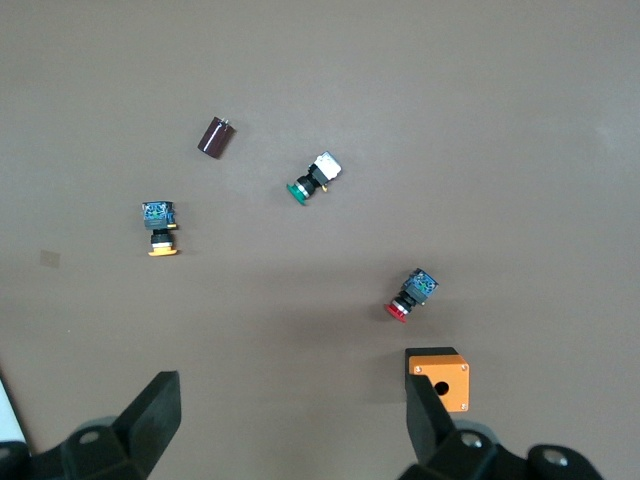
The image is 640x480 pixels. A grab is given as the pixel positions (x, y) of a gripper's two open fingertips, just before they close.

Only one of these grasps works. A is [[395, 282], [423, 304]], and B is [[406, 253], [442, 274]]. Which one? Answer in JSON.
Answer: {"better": "A", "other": "slips"}

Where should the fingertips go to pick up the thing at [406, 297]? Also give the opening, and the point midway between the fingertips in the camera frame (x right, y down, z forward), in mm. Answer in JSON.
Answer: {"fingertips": [[389, 274], [429, 309]], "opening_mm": 82, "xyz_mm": [130, 76, 580]}

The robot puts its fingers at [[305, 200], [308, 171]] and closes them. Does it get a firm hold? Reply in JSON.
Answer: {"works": false, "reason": "too_narrow"}

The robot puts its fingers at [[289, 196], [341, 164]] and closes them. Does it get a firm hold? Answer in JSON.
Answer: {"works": true}

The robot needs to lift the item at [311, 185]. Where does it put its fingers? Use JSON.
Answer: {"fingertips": [[302, 165], [330, 196]]}

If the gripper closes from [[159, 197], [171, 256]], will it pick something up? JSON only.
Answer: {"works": true}

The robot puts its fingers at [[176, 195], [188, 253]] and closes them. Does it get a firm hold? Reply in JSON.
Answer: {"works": false, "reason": "slips"}

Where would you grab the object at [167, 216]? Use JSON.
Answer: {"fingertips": [[140, 230], [191, 223]]}

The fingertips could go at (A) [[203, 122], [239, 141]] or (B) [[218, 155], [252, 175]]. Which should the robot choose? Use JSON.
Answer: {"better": "A", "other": "finger_hits_object"}

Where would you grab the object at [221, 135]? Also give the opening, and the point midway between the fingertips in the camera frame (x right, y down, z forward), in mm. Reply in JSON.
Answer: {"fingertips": [[202, 130], [232, 147]], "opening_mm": 49, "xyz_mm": [-151, -148, 557]}

